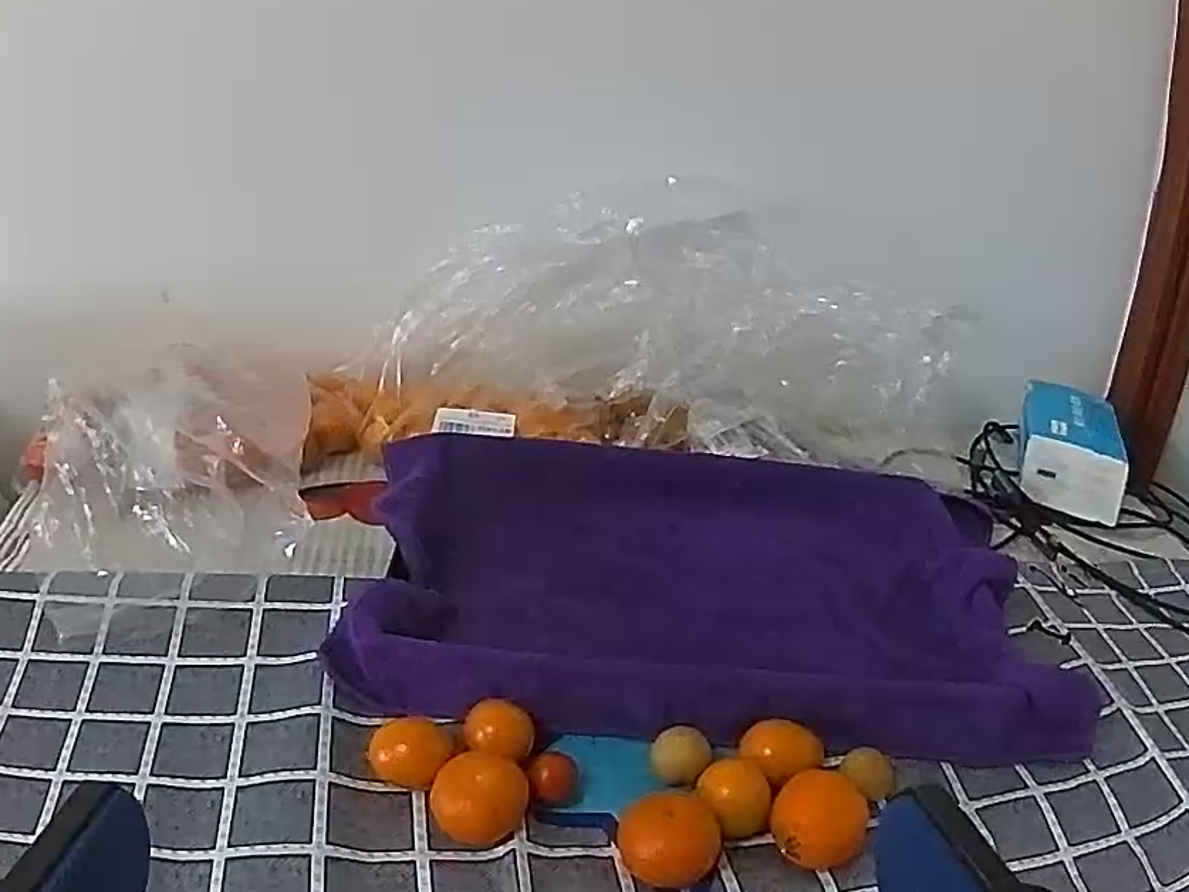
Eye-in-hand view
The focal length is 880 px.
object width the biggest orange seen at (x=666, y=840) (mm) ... 41
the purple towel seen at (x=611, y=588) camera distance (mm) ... 485
